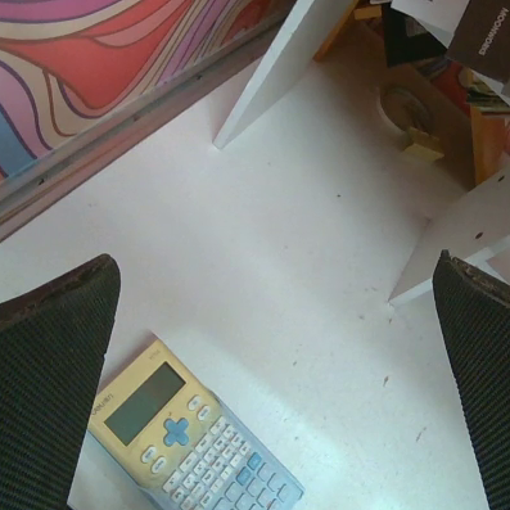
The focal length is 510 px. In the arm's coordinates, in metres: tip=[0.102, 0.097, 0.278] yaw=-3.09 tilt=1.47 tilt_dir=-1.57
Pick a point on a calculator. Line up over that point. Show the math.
Calculator: pixel (188, 452)
Spot straight below the gripper: (107, 418)
Gap right in the image: about 0.059 m
Gap up in the image: about -0.019 m
Image right, in the arm's axes = (cos(yaw), sin(yaw)) = (cos(-3.09), sin(-3.09)) = (-0.999, -0.052)
Image up, in the arm's axes = (-sin(yaw), cos(yaw)) = (0.052, -0.999)
Move = gap right * image right + gap up * image up = 0.059 * (-0.999, -0.052) + (-0.019) * (0.052, -0.999) = (-0.060, 0.016) m
Goal = tip + move = (0.102, 0.097) + (-0.060, 0.016) = (0.042, 0.113) m
Length of the move = sqrt((-0.060)^2 + 0.016^2) = 0.062 m
Already lined up (within 0.02 m)? 0.062 >= 0.02, so no
